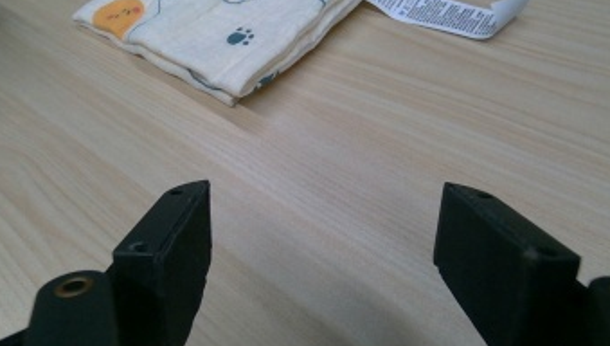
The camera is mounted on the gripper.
I want to know how far the surface at (319,209) is from the camera. (in cm) Reply in plain English.
That's 15.5 cm.

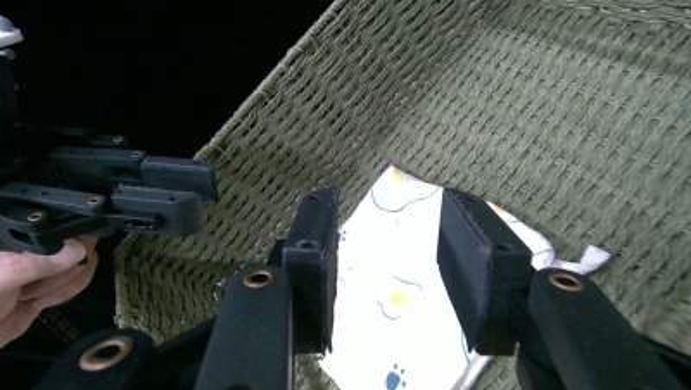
I want to know how far the surface at (75,150) is from the camera. (in cm) Reply in plain English.
That's 21.1 cm.

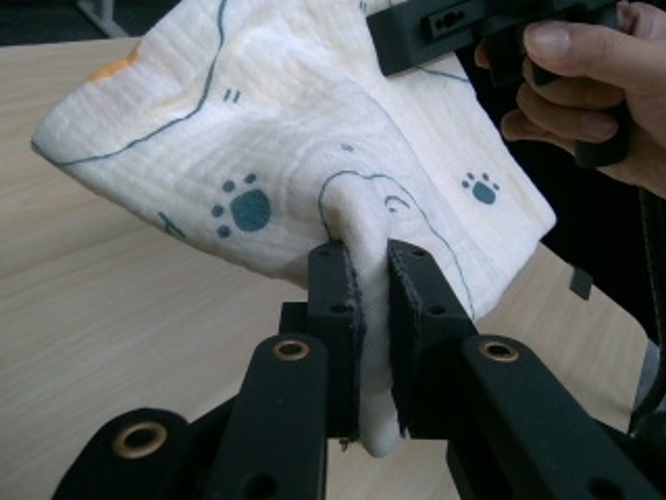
I want to know how far the surface at (646,146) is from the camera. (in cm) Reply in plain English.
That's 21.3 cm.

